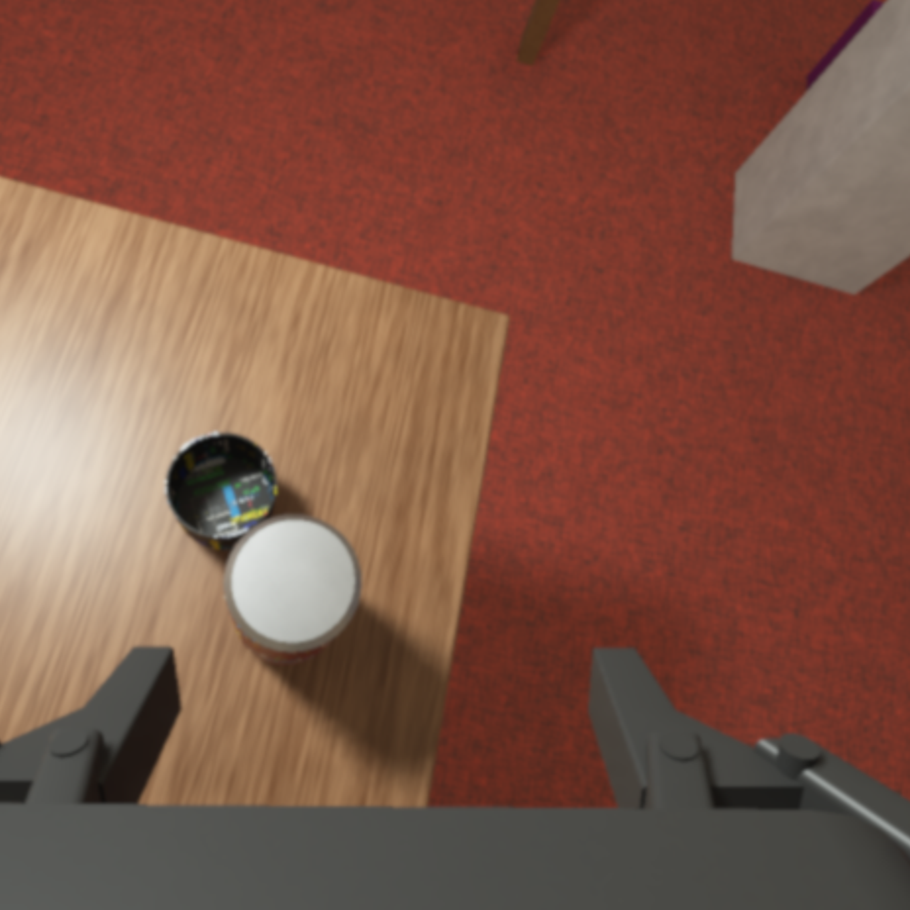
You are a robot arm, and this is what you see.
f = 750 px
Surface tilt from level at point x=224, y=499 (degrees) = 0 degrees
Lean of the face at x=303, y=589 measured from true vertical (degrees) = 90 degrees
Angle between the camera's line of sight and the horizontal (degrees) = 67 degrees
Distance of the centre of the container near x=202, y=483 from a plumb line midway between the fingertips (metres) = 0.132 meters
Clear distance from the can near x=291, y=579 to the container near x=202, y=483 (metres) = 0.015 meters
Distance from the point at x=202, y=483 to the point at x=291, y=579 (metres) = 0.154 meters
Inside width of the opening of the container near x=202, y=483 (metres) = 0.063 meters
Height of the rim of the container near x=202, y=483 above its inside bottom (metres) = 0.042 meters
